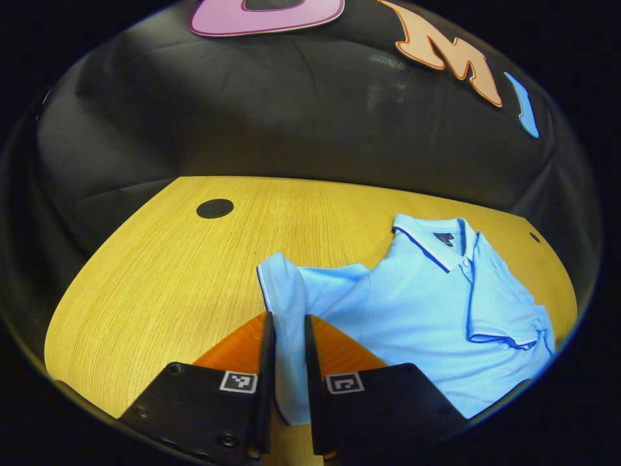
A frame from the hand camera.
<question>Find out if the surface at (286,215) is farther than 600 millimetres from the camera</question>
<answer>Nope.</answer>
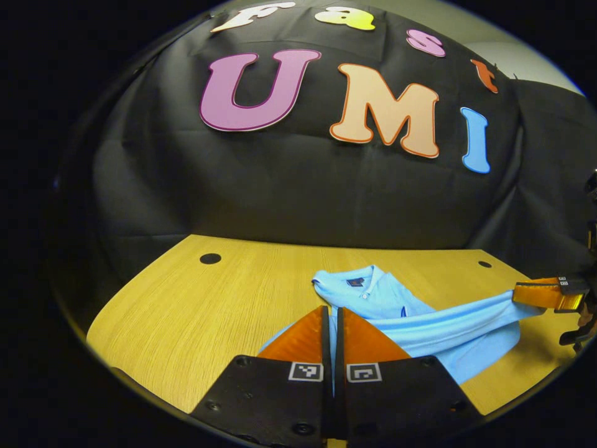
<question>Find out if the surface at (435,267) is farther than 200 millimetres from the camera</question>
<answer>Yep.</answer>
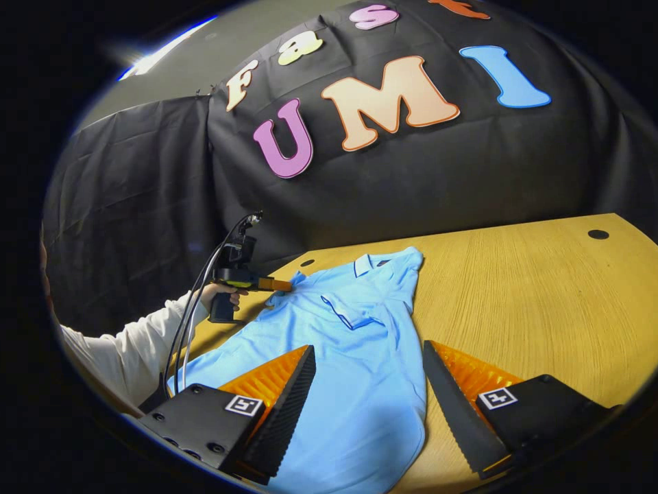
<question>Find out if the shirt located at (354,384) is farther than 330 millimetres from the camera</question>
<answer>Nope.</answer>
